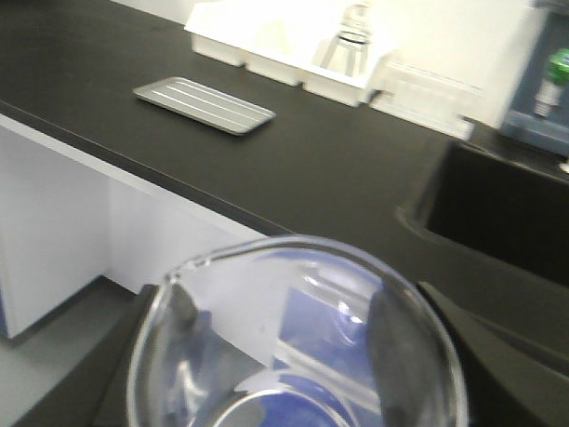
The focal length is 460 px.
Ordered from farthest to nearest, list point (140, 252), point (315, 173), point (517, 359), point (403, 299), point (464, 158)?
point (140, 252) → point (464, 158) → point (315, 173) → point (403, 299) → point (517, 359)

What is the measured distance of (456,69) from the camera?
115.3cm

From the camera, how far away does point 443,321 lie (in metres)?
0.108

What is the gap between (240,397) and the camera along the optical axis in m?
0.123

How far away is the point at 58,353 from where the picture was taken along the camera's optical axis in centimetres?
122.5

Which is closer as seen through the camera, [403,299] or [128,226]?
[403,299]

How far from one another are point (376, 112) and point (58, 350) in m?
1.016

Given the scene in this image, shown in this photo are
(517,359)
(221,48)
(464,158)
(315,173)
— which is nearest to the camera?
(517,359)

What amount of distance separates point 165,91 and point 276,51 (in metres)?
0.425

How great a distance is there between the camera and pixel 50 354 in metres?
1.219

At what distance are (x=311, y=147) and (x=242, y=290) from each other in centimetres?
72.1

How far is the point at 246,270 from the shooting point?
0.124 meters

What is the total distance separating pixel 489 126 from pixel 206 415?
119.5 cm

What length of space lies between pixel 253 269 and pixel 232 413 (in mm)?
37

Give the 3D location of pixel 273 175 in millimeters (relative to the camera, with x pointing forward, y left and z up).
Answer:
(714, 16, 59)

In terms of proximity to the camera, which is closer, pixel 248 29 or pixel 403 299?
pixel 403 299

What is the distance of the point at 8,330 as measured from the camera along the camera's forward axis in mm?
1182

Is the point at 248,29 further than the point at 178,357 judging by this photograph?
Yes

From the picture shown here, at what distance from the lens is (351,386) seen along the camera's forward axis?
0.402 ft

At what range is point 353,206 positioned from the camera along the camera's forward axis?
0.680 metres

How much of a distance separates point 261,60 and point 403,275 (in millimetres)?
758

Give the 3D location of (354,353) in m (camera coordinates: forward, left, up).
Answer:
(0.126, -0.019, -0.038)

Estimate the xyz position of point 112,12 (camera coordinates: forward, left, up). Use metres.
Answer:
(1.419, 0.532, 0.625)
